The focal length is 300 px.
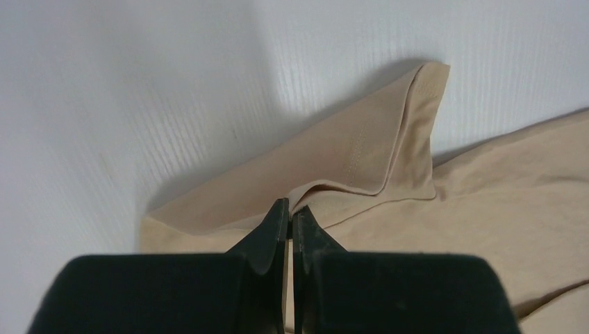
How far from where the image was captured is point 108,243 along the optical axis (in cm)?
22.1

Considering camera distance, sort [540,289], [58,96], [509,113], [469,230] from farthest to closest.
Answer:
[540,289]
[469,230]
[509,113]
[58,96]

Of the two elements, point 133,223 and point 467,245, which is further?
point 467,245

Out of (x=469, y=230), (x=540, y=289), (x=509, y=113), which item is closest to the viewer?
(x=509, y=113)

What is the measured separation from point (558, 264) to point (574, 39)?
0.721 ft

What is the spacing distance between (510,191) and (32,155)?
353 millimetres

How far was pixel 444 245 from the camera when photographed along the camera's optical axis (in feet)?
0.87

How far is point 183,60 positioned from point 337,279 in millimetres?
178

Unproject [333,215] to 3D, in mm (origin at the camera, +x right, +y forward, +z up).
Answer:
(29, 224, -36)

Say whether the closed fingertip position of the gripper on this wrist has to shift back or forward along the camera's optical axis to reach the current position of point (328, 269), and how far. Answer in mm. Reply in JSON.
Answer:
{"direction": "back", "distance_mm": 116}

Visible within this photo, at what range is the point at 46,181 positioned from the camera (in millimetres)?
196

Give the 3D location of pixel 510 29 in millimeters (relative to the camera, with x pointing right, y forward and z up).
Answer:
(142, 195, 91)

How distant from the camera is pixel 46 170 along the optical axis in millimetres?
193

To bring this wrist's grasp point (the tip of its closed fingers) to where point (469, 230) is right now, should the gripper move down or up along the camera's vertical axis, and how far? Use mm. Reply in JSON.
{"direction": "down", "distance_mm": 37}

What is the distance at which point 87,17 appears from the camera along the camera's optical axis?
0.16 metres

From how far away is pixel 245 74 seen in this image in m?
0.18

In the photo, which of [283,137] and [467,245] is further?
[467,245]

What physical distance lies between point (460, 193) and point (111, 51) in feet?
0.86

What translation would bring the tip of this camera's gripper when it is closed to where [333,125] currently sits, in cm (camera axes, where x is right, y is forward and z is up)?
(2.9, 5.0, 4.6)

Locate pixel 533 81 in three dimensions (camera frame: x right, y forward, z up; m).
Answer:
(0.171, 0.213, 0.061)

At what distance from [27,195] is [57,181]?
2.3 cm

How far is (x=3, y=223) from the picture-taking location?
204 mm

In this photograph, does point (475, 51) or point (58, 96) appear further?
point (475, 51)

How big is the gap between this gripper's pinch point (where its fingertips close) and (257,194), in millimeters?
60

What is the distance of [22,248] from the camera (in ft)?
0.70

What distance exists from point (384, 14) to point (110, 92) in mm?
172

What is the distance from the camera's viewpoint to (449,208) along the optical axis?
247 mm
